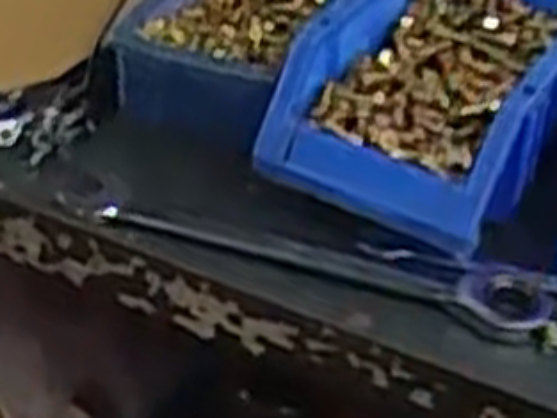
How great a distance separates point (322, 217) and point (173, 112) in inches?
4.05

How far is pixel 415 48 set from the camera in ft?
2.385

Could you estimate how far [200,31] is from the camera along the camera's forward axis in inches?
29.74

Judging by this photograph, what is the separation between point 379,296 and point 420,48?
5.87 inches

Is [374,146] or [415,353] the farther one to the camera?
[374,146]

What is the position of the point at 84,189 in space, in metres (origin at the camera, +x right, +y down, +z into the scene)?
(-0.095, -0.010, 0.685)

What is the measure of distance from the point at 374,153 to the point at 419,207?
0.035m

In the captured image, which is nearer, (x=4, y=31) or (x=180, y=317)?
(x=180, y=317)

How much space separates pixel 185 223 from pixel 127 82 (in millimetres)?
93

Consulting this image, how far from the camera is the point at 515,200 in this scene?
2.084 ft

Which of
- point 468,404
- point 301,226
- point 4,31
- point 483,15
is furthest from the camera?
point 4,31

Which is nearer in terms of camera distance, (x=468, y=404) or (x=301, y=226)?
(x=468, y=404)

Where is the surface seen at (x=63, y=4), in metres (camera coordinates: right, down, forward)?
(-0.178, -0.169, 1.158)

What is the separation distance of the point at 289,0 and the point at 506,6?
0.406 ft

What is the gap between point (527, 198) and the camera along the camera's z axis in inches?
24.85

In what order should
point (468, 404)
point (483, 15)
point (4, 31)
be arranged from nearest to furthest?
point (468, 404) → point (483, 15) → point (4, 31)

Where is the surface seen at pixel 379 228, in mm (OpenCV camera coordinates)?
(46, 9, 651)

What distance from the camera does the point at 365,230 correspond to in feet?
2.141

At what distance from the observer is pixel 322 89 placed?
2.241ft

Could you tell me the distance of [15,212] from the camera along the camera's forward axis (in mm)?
664

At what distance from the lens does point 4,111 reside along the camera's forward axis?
72.2 centimetres

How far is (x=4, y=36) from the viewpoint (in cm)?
122.2

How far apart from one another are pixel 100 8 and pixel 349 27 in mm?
502
